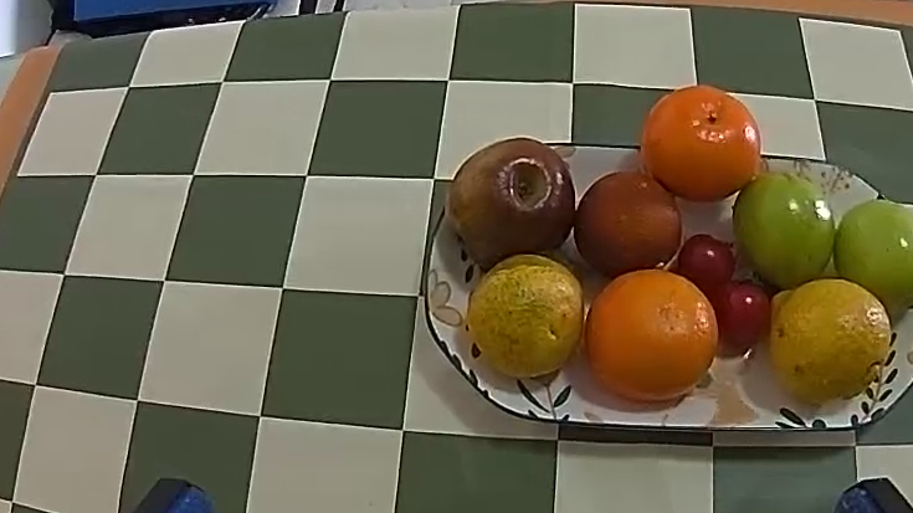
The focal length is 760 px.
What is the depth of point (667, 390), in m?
0.356
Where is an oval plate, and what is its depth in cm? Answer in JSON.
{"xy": [738, 396], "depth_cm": 37.6}
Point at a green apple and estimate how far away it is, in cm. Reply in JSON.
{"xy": [786, 222], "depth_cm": 37.3}
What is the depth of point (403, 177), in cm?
45.5
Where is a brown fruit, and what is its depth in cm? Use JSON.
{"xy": [627, 217], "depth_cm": 37.4}
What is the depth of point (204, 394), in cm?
40.0
